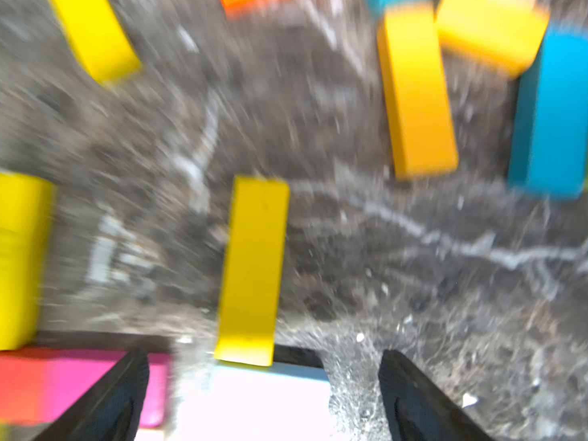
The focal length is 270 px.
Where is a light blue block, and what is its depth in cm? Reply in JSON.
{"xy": [550, 137], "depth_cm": 15.2}
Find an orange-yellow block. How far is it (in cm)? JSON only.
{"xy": [408, 45], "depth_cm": 16.0}
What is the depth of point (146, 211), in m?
0.167
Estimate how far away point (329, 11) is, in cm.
18.0
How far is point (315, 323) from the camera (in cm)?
15.7
